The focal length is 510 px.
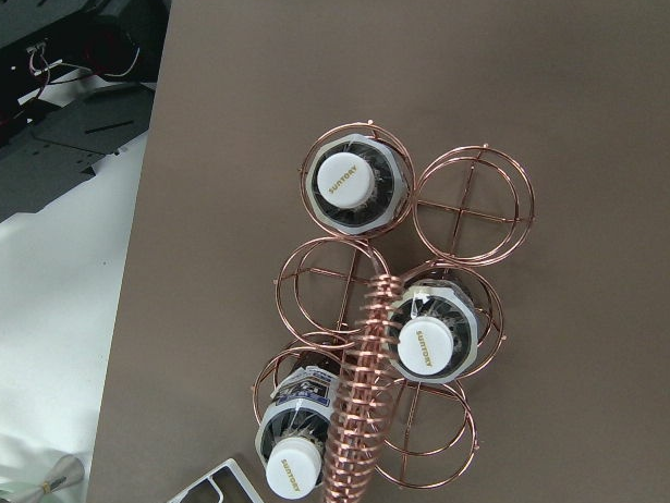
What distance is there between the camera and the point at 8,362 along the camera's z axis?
677mm

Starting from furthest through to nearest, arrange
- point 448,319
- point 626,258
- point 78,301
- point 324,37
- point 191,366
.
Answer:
point 78,301 > point 191,366 > point 324,37 > point 626,258 > point 448,319

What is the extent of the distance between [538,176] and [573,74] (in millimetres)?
97

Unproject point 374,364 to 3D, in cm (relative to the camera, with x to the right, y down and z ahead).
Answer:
(2.3, 6.5, 29.1)

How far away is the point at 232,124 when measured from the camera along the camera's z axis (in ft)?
1.675

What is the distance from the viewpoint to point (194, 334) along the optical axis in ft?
1.728

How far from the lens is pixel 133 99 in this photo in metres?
0.519

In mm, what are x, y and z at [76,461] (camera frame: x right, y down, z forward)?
(-335, 272, 659)

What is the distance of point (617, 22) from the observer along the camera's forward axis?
44.9 cm

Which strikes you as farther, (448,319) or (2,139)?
(2,139)

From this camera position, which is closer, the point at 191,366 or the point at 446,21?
the point at 446,21

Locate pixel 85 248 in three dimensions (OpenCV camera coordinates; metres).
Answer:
(-0.318, -0.003, 0.650)

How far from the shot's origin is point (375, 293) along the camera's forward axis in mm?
312

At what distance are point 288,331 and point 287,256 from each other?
0.248 feet

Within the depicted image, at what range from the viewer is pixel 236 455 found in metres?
0.524

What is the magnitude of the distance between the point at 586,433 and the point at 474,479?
11.3 cm

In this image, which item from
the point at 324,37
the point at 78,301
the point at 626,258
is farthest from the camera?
the point at 78,301

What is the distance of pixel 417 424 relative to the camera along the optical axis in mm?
493

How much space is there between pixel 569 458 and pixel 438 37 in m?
0.413

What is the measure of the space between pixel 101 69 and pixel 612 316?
1.954 feet

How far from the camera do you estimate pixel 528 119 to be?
0.464m

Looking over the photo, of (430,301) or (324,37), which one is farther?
(324,37)

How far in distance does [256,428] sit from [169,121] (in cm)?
32.7
